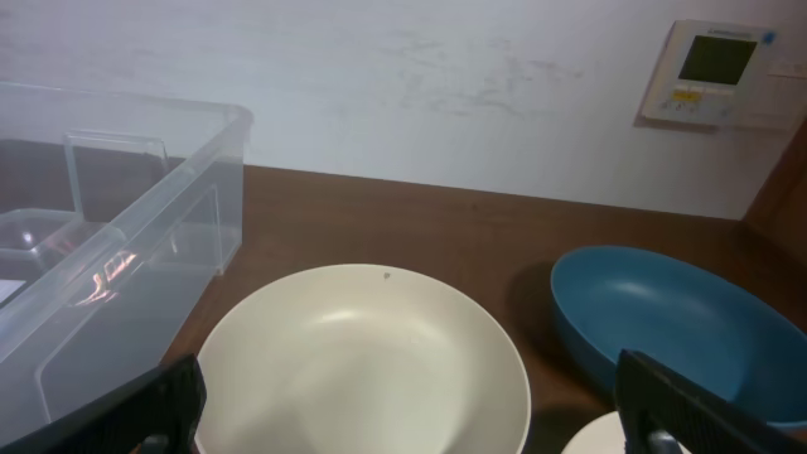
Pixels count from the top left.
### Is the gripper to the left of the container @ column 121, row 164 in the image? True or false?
false

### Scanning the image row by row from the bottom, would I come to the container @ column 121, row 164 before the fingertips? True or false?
False.

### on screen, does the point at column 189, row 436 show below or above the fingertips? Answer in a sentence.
The point at column 189, row 436 appears below the fingertips in the picture.

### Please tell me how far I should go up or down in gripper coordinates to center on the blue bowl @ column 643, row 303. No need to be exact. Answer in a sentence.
The gripper should go 17 cm down.

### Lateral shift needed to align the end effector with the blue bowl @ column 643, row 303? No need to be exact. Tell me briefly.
Probably 24 cm right.

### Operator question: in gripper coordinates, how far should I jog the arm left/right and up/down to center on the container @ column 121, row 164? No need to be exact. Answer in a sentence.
The gripper should go 28 cm left and 4 cm down.

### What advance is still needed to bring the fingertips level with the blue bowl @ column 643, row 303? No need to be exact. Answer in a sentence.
It's 27 cm.

